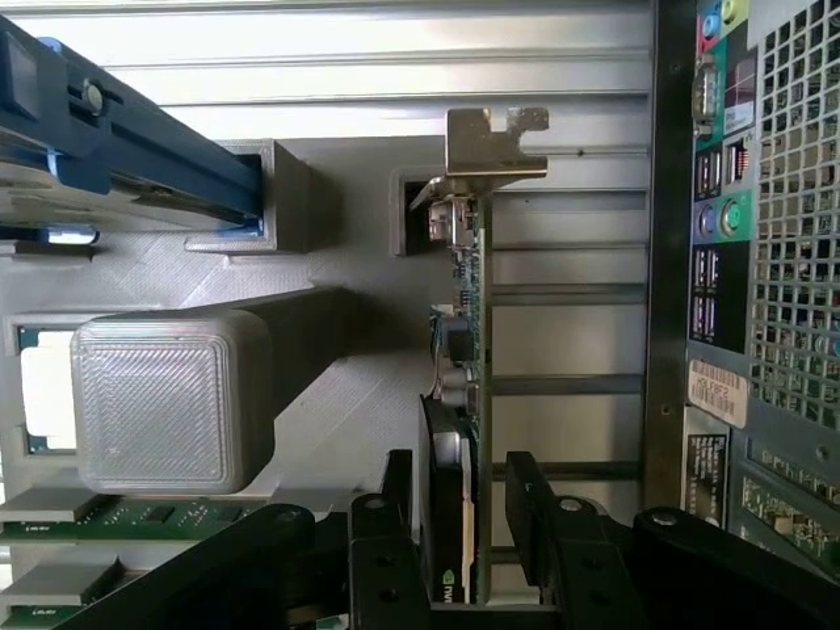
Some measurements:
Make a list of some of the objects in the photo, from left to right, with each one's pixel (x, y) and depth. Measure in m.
- grey plastic block: [37, 504], 0.210 m
- blue plastic device: [62, 114], 0.084 m
- grey plastic block: [72, 578], 0.219 m
- green circuit board: [118, 519], 0.214 m
- grey plastic block: [187, 400], 0.079 m
- green circuit board: [471, 305], 0.146 m

